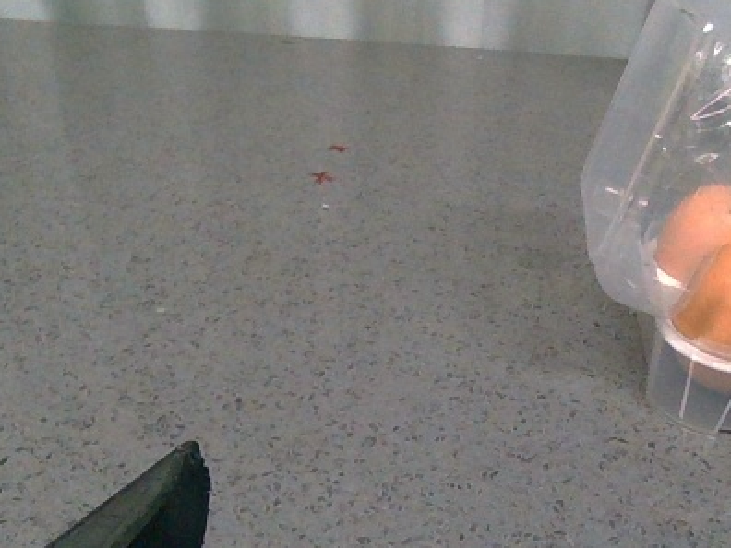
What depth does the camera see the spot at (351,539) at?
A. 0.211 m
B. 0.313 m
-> A.
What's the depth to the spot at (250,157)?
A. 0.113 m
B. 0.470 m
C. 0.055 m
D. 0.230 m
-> B.
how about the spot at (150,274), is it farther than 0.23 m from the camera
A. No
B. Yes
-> B.
